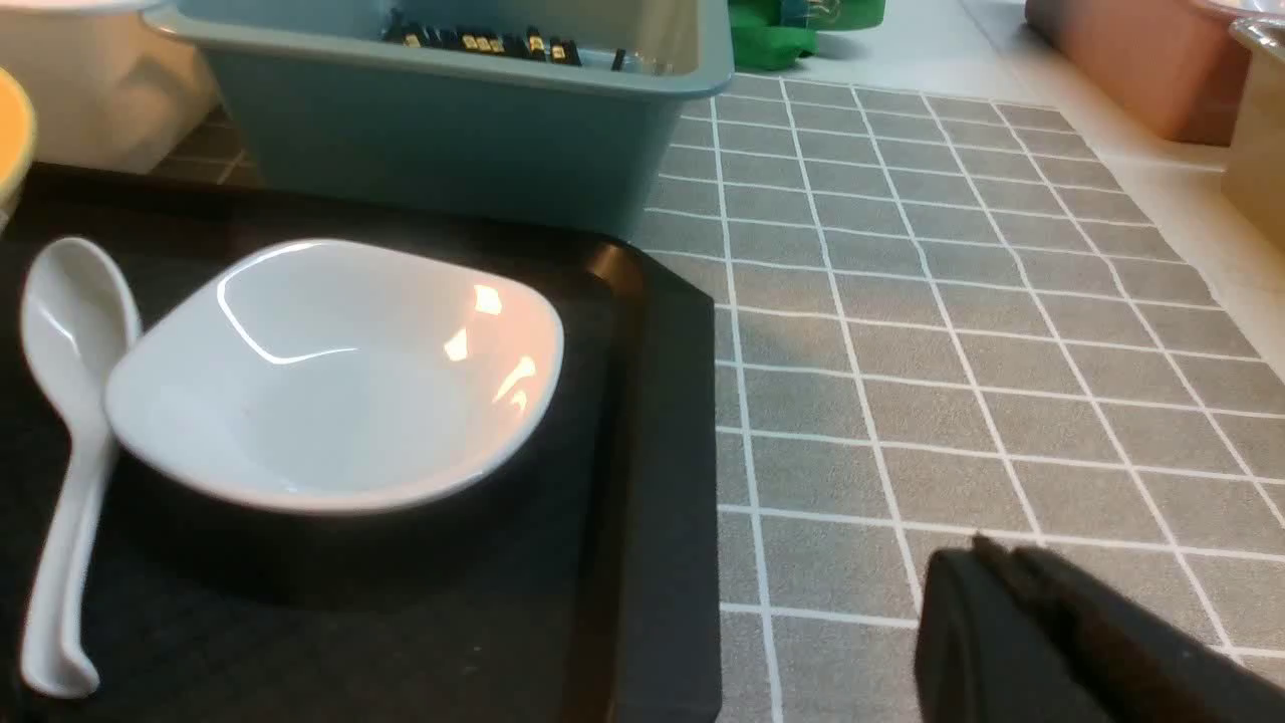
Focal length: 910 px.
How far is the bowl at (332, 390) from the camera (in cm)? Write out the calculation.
Physical span ≈ 13.6 cm
Edge pixels: (138, 342), (538, 422)
Span in pixels = √((538 − 138)² + (422 − 342)²) = 408 px
Distance from the camera = focal length × physical span ÷ span in pixels = 910 × 13.6 ÷ 408 = 30.3 cm
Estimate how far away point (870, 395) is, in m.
0.399
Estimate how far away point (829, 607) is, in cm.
29.9
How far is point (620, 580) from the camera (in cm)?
24.7
